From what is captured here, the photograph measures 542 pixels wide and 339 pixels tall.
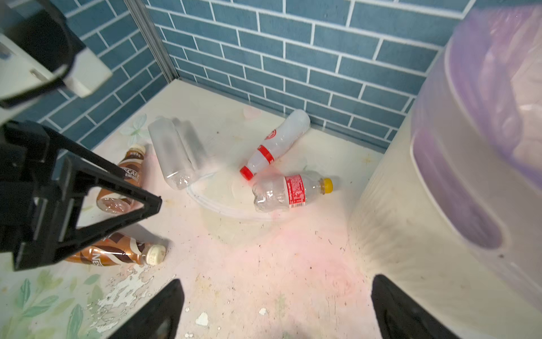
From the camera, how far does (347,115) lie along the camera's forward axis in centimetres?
48.6

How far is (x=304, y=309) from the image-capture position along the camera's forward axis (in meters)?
0.325

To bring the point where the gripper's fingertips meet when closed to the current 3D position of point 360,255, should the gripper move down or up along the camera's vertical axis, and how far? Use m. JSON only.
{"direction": "down", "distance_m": 0.076}

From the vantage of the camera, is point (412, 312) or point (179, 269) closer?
point (412, 312)

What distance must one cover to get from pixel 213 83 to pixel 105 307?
1.920 feet

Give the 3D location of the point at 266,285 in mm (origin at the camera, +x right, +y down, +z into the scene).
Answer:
(-13, 185, 344)

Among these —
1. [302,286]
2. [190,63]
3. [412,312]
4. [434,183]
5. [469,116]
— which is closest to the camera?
[412,312]

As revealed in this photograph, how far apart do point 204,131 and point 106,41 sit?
329 mm

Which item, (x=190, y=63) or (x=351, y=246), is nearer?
(x=351, y=246)

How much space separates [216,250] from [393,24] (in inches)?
19.14

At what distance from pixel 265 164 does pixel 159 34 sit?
51.0cm

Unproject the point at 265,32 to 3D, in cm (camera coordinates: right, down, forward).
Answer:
(-1.8, -29.3, 41.8)

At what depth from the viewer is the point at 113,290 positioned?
349 mm

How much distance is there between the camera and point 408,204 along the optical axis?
0.578 ft

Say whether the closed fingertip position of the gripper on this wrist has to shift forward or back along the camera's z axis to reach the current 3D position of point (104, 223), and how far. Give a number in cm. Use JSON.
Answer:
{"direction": "forward", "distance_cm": 5.0}

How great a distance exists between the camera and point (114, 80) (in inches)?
21.48

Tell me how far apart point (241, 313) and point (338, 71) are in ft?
1.566

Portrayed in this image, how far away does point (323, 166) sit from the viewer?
1.530 feet

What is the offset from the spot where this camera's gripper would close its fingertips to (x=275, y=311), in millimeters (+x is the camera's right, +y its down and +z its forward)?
(3, 165, 230)

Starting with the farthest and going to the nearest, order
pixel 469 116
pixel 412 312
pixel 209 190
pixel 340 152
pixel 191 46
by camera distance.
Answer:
pixel 191 46
pixel 340 152
pixel 209 190
pixel 469 116
pixel 412 312

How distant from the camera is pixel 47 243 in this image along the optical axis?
4.78 inches

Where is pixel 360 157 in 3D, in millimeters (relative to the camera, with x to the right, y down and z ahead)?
(216, -42, 475)

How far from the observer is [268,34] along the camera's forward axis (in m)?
0.418

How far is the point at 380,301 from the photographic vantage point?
0.279ft

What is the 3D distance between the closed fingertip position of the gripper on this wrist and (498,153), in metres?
0.132

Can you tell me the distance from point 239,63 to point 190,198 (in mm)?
355

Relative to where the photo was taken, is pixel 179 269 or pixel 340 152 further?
pixel 340 152
